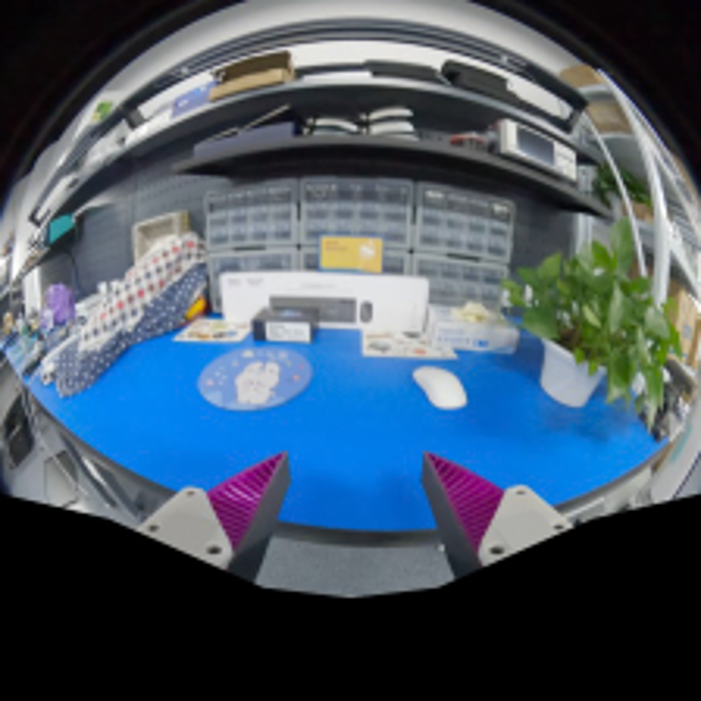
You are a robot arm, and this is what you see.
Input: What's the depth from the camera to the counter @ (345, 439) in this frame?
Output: Looks like 0.350 m.
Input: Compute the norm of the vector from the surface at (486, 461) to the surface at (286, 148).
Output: Straight line: 0.670 m.
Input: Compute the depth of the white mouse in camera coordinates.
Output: It's roughly 0.427 m from the lens.
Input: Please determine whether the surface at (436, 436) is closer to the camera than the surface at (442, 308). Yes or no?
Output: yes
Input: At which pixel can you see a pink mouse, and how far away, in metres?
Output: I can't spot any pink mouse.
